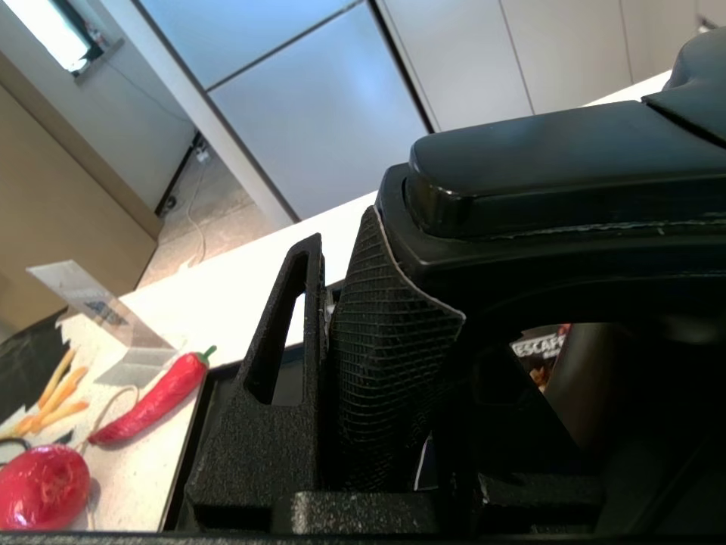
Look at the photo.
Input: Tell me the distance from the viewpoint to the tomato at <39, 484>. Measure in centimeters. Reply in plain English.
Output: Its depth is about 40.0 centimeters.
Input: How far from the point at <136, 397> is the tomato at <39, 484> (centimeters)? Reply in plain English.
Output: About 14.0 centimeters.
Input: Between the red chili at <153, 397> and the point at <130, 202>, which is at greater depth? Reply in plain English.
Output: That would be the point at <130, 202>.
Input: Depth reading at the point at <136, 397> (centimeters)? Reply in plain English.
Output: Around 53.0 centimeters.
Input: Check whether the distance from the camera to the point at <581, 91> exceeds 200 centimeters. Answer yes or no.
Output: no
